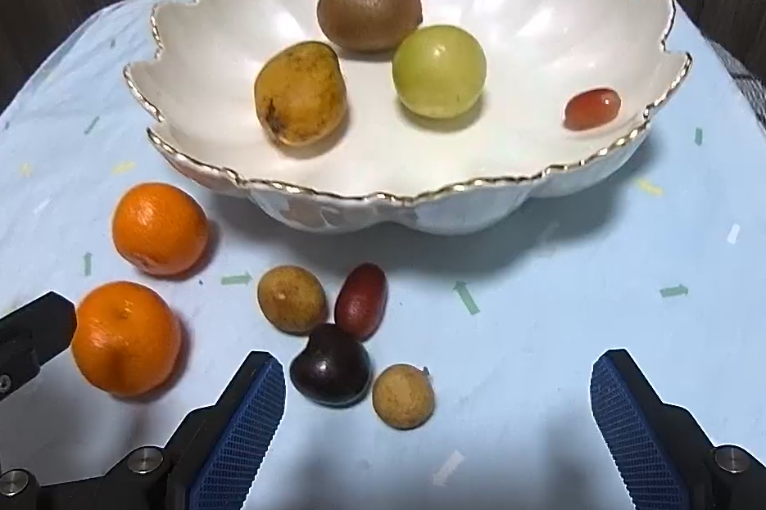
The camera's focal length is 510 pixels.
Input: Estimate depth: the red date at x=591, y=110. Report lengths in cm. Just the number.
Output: 23.5
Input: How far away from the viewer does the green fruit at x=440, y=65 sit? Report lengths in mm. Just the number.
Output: 231
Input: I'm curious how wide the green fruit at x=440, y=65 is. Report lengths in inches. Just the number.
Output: 1.8
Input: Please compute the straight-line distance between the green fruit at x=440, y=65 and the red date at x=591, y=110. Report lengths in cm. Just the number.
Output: 7.6
